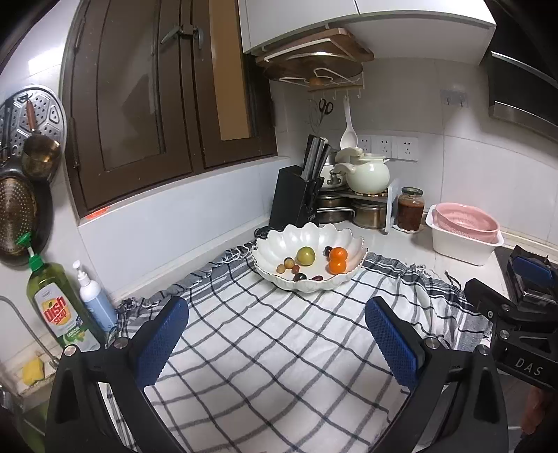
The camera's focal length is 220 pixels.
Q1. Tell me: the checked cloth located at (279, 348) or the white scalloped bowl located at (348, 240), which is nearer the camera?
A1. the checked cloth

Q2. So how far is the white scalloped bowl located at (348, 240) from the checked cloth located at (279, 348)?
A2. 351 mm

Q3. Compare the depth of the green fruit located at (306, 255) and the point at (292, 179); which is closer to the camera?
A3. the green fruit located at (306, 255)

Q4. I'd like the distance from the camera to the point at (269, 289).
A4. 491 mm

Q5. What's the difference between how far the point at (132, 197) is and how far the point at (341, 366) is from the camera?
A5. 168 mm

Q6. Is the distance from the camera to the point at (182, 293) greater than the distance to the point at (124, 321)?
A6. yes

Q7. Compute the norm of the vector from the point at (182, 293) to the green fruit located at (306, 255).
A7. 327 mm

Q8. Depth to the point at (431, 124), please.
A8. 545 mm

